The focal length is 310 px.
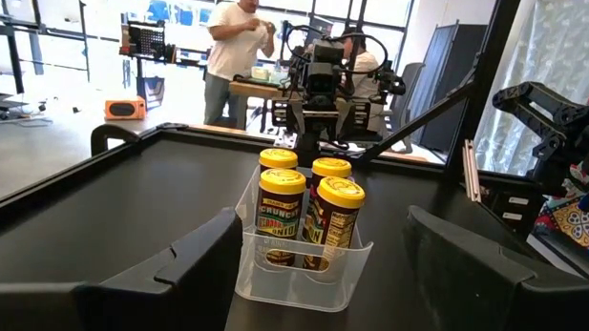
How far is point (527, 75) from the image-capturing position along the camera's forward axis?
9.011ft

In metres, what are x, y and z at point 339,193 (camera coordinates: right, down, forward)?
(0.045, 0.028, 0.310)

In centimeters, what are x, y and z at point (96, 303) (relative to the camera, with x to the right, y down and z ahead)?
(-2.5, 1.7, 3.8)

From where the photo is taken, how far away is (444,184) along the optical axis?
672 millimetres

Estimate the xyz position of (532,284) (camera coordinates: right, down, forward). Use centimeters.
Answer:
(4.4, 2.2, 5.6)

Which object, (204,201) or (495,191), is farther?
(495,191)

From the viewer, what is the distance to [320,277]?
11.90 inches

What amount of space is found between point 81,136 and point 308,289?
3.04 m

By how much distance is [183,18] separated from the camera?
3.53 metres

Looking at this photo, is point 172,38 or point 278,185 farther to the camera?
point 172,38

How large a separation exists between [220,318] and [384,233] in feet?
1.37

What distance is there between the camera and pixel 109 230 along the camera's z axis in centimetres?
37.6

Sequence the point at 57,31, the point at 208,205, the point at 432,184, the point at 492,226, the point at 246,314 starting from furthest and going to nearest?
the point at 57,31 > the point at 432,184 > the point at 492,226 > the point at 208,205 > the point at 246,314

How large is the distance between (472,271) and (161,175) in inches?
21.13

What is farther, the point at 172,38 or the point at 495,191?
the point at 172,38

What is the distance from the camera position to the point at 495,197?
0.72 meters

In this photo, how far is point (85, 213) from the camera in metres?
0.40

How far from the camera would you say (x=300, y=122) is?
0.55 m

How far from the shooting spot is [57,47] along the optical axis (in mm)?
3660

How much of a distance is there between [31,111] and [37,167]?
4.477ft

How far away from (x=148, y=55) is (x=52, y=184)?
3210mm

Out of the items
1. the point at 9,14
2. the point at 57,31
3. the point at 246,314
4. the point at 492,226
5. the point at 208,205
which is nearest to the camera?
the point at 246,314

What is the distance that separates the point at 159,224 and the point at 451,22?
3.98 m
